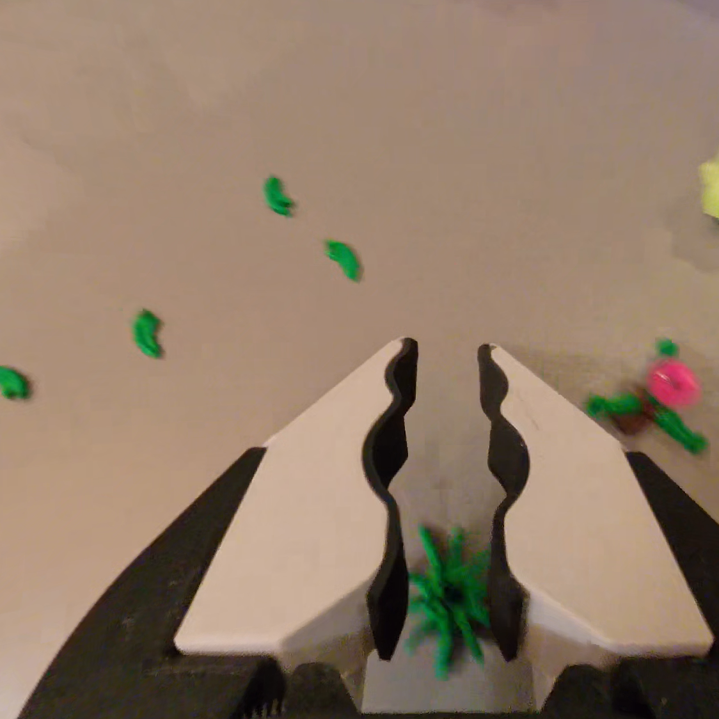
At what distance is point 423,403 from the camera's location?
7.44 inches

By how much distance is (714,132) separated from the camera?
217 millimetres

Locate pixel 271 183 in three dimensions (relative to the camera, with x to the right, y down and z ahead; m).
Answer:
(-0.032, -0.070, 0.231)

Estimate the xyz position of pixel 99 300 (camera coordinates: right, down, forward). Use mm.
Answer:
(-94, -20, 224)

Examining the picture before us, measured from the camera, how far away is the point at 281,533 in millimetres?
80

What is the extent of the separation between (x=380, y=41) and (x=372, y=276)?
12.5cm

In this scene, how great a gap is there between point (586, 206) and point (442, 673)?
187 mm

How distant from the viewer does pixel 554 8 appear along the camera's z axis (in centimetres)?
25.5

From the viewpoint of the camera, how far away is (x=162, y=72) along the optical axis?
0.872ft

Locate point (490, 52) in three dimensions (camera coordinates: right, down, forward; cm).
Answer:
(6.6, -14.3, 24.9)

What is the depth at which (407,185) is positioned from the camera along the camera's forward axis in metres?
0.226

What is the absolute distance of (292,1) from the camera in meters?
0.275

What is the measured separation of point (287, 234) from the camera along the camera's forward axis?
22.5cm

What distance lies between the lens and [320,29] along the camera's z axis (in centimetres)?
26.6
